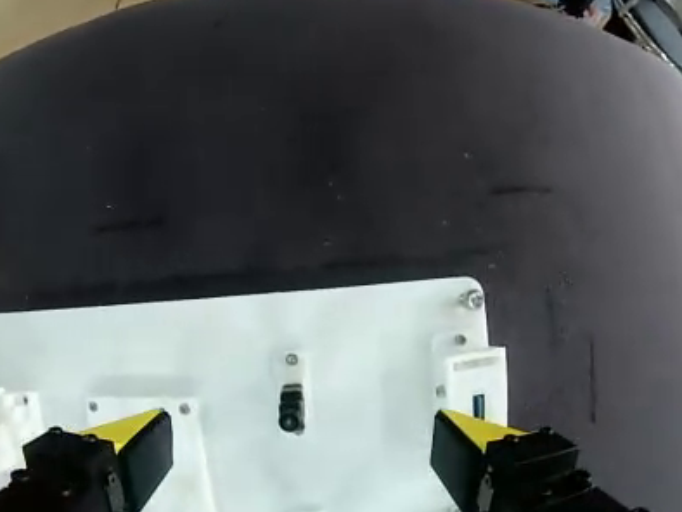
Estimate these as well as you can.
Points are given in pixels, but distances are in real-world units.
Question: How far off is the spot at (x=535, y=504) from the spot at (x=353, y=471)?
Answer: 10.8 cm

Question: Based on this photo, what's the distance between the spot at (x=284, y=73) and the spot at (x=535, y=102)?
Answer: Best guess: 16.3 cm.

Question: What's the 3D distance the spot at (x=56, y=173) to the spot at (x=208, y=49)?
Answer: I get 12.0 cm.

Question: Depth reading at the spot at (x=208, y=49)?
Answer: Its depth is about 19.2 cm.

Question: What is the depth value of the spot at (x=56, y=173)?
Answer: It's 16.8 cm away.

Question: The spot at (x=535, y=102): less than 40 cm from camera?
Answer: yep

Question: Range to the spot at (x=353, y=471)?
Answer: Approximately 14.8 cm.

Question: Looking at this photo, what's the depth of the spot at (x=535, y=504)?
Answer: Approximately 5.8 cm.

